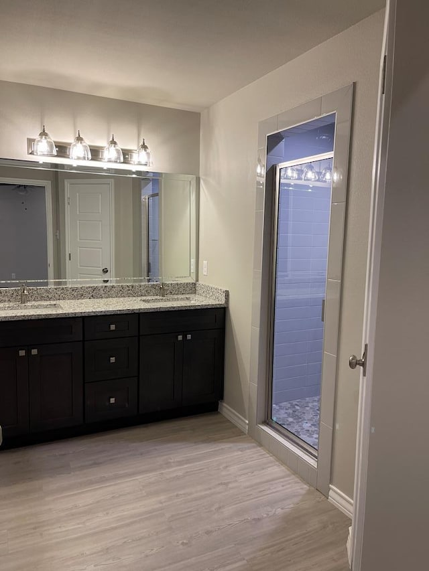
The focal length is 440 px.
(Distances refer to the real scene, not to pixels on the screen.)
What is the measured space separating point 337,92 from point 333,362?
4.69 ft

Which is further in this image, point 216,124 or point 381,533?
point 216,124

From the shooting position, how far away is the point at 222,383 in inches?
141

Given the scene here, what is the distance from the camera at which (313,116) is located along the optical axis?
2.49 meters

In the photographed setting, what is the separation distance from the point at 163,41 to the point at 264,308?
1.74 meters

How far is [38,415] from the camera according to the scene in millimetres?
2947

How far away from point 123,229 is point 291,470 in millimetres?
2191

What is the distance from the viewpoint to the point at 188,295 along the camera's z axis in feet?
12.7

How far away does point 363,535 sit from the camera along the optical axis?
128 cm

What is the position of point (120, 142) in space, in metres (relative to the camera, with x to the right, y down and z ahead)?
(-0.74, -1.13, 3.50)

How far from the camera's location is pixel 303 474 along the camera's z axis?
265cm

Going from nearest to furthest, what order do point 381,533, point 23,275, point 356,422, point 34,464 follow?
point 381,533
point 356,422
point 34,464
point 23,275

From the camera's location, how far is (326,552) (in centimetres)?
204

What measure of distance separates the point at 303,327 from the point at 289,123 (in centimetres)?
146

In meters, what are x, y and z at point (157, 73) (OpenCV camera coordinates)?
(-0.37, -1.37, 2.86)

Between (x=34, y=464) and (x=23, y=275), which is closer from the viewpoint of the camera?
(x=34, y=464)

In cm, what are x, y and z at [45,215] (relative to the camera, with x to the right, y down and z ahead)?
(-127, -52, 333)

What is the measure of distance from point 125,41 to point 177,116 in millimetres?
1303

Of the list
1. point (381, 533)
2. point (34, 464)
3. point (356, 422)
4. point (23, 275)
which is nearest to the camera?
point (381, 533)

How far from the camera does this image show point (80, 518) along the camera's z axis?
2254 millimetres

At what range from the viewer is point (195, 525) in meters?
2.21

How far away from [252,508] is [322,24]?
250 centimetres
